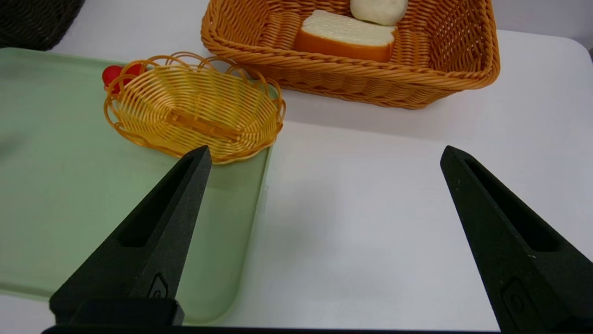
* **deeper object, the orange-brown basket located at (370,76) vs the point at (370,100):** The point at (370,100).
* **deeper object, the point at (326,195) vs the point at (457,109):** The point at (457,109).
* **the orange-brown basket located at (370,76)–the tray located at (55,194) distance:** 13.5 inches.
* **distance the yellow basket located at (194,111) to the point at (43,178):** 6.8 inches.
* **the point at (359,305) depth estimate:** 10.7 inches.
